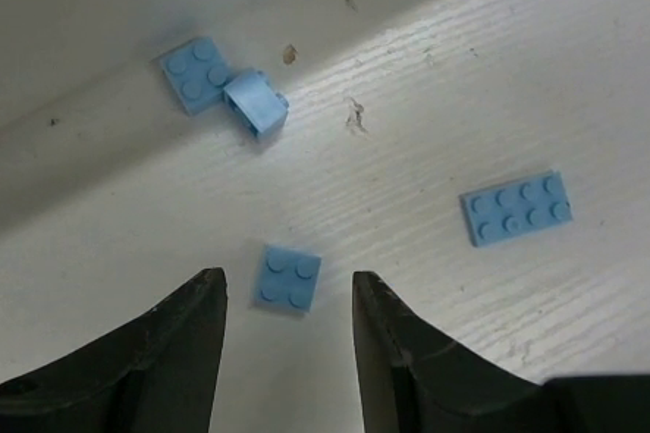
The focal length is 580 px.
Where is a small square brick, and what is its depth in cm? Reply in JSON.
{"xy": [288, 278], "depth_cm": 16.6}
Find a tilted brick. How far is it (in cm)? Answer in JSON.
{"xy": [257, 103], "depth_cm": 15.3}
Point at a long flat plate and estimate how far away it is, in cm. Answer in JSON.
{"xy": [518, 209], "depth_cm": 17.5}
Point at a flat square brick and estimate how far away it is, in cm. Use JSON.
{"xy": [195, 74], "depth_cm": 15.8}
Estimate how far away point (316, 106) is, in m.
0.170
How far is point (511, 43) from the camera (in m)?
0.178
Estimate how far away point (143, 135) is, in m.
0.164
